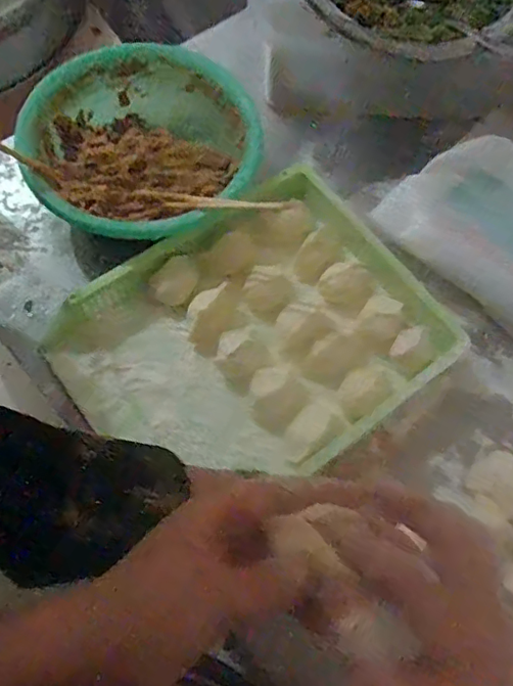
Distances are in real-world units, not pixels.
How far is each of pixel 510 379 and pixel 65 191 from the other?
19.82 inches

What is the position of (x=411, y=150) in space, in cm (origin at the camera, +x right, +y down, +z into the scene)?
(20.2, -25.1, 75.4)

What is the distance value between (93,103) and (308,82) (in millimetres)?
258

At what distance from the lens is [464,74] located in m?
0.696

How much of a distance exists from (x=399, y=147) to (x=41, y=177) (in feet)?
1.456

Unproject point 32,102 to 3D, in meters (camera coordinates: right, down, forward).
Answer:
(-0.239, -0.256, 0.617)

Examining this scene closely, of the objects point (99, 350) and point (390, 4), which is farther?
point (390, 4)

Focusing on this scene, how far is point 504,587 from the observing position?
0.514 meters

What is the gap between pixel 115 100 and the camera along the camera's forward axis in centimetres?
67.8

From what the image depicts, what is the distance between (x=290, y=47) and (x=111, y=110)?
22.4 centimetres

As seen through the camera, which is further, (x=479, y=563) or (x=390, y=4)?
(x=390, y=4)

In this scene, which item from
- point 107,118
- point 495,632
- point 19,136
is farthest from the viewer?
point 107,118

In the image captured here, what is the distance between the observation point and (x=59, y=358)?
56.1cm

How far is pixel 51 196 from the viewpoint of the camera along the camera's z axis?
0.579m

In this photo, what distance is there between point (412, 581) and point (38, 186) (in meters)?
0.521

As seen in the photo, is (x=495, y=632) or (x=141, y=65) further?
(x=141, y=65)

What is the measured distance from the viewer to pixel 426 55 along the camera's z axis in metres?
0.688

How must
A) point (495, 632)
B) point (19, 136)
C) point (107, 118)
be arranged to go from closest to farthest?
point (495, 632)
point (19, 136)
point (107, 118)

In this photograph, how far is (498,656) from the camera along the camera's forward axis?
502 mm

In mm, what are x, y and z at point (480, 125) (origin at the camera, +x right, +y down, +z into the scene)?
(284, -275, 730)

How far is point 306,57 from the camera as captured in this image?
0.691 m

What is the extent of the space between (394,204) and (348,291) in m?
0.115

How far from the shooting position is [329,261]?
625 millimetres
